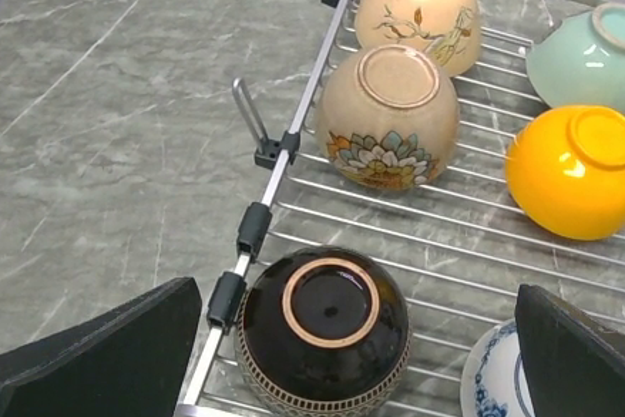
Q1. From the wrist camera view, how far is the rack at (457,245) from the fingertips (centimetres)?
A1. 31.5

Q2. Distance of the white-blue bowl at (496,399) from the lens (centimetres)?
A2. 32.2

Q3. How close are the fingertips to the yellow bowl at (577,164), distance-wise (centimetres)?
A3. 29.1

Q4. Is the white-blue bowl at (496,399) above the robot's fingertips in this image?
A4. no

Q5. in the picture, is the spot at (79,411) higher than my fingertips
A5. no

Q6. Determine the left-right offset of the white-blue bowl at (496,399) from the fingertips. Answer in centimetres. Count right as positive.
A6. +7.4

